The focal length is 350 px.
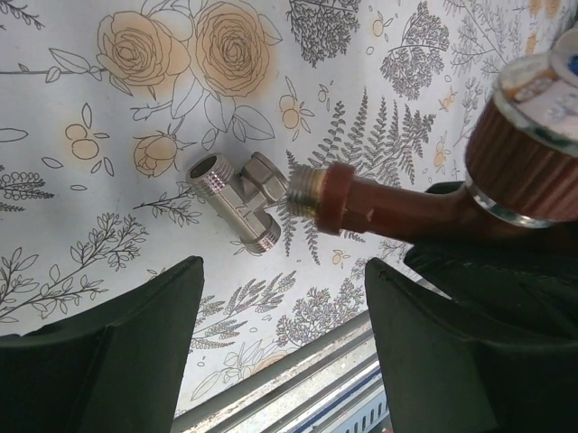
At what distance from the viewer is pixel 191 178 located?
0.505 feet

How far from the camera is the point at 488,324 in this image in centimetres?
8.0

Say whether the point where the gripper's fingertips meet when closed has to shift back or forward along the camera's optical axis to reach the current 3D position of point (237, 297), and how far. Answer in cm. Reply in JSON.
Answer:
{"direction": "forward", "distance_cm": 4.3}

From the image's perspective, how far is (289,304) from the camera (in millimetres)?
219

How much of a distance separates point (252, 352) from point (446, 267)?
13.5 cm

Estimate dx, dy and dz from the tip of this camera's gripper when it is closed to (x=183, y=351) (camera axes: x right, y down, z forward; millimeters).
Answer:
(-35, 28, -24)

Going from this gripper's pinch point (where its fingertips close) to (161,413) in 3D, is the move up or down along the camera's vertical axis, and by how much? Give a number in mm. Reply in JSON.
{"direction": "down", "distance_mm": 39}

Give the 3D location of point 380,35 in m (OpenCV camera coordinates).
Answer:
(0.053, -0.110, 0.207)

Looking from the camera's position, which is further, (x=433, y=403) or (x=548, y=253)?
(x=548, y=253)

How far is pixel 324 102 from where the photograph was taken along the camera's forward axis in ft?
0.636

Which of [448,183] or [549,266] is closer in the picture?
[549,266]

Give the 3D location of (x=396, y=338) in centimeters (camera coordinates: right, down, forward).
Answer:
(3.3, 3.7, 10.9)

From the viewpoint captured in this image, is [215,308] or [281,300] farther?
[281,300]

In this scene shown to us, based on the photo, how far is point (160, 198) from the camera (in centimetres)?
15.2

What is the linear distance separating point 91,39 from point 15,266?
3.38 inches

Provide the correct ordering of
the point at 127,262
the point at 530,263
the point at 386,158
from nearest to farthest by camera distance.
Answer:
1. the point at 530,263
2. the point at 127,262
3. the point at 386,158

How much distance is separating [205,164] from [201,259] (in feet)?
0.141

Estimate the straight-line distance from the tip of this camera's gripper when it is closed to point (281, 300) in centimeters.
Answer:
7.1

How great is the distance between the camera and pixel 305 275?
22.1cm

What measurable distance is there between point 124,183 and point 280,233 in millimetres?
78

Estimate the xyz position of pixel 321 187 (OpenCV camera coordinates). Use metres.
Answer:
(0.010, -0.012, 0.122)

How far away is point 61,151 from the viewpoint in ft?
0.411

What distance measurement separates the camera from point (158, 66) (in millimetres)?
138

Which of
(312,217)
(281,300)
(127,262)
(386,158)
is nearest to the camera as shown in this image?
(312,217)

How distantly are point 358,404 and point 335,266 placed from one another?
5.81 inches

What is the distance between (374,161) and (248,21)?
11.9 centimetres

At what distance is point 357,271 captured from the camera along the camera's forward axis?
0.253 meters
